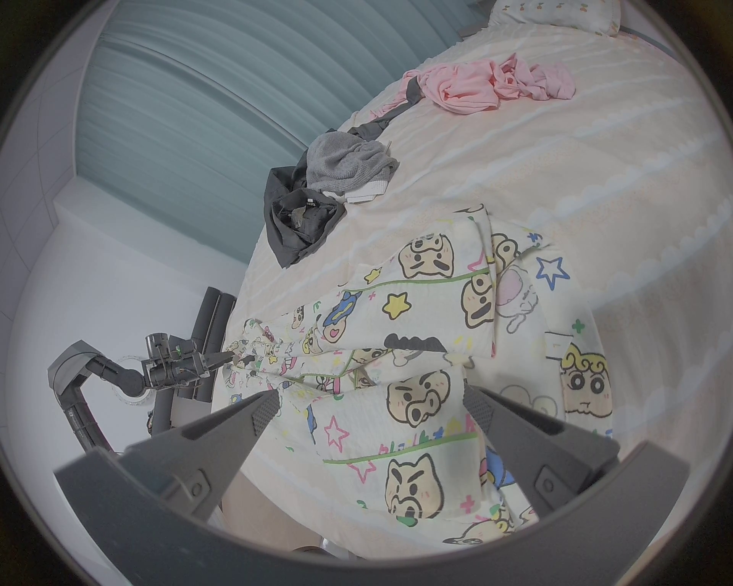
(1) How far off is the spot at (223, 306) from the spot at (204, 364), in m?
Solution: 1.985 m
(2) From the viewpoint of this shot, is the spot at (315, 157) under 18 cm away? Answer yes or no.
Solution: No
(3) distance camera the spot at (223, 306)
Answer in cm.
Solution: 189.6 cm
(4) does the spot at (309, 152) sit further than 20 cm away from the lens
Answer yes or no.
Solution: Yes
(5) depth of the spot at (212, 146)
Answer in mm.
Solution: 1073 mm
